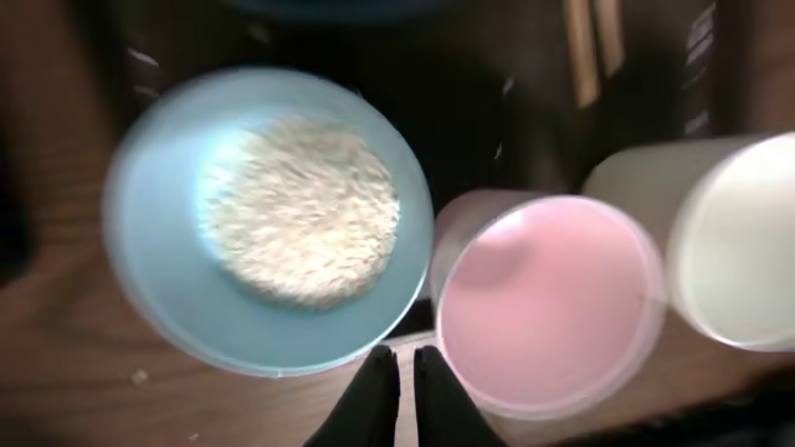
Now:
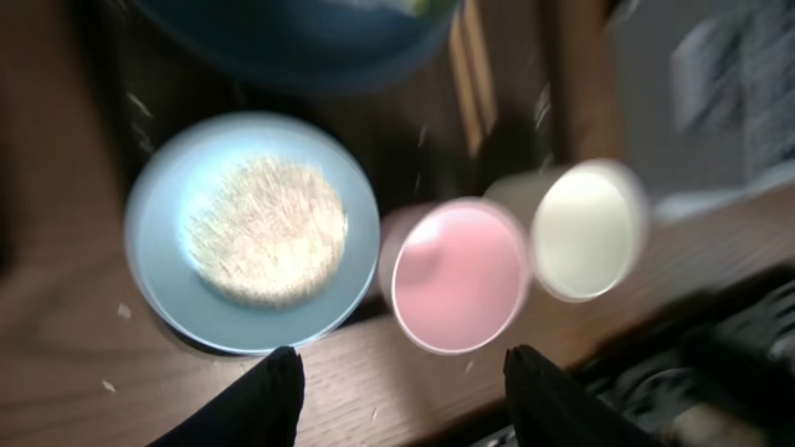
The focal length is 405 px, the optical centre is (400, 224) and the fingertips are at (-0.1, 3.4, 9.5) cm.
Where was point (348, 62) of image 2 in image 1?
out of view
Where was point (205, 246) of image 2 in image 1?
[225, 233]
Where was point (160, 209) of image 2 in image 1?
[160, 189]
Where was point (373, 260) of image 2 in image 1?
[426, 263]
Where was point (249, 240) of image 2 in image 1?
[274, 228]
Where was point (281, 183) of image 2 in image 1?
[313, 156]
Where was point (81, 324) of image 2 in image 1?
[108, 310]
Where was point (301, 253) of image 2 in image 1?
[335, 247]
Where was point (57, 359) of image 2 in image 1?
[89, 344]
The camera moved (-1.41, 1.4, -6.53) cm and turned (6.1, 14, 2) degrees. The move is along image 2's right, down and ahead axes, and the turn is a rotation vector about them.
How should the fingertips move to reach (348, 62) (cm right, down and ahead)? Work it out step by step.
In image 1: out of view, so can't triangulate
Depth by eye ≈ 22.3 cm
Right of the camera = (x − centre x) × depth ÷ focal length = (348 − 400) × 22.3 ÷ 405 = -2.9 cm
Down from the camera = (y − centre y) × depth ÷ focal length = (62 − 224) × 22.3 ÷ 405 = -8.9 cm
From the fingertips = (right, down, depth) − fingertips = (-2.9, -8.9, 22.3) − (-0.1, 3.4, 9.5) = (-2.8, -12.3, 12.8) cm
Between the fingers? no
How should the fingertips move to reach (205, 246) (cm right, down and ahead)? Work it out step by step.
In image 1: (225, 233)
Lens distortion: small
Corrected for the turn = (225, 233) rotated by (-6.1, -14, -2) degrees = (89, 291)
Disparity in x = 89 − 205 = -116 px
Pixels from centre = 89 − 400 = -311 px
Depth = (focal length × move right − pixels from centre × move ahead) ÷ disparity = (405 × (-1.41) − (-311) × (-6.53)) ÷ (-116) = (-571.05 − 2030.83) ÷ (-116) = -2601.88 ÷ (-116) = 22.4 cm
Right of the camera = (x − centre x) × depth ÷ focal length = (205 − 400) × 22.4 ÷ 405 = -10.8 cm
Down from the camera = (y − centre y) × depth ÷ focal length = (246 − 224) × 22.4 ÷ 405 = 1.2 cm
From the fingertips = (right, down, depth) − fingertips = (-10.8, 1.2, 22.4) − (-0.1, 3.4, 9.5) = (-10.7, -2.2, 12.9) cm
Between the fingers? no
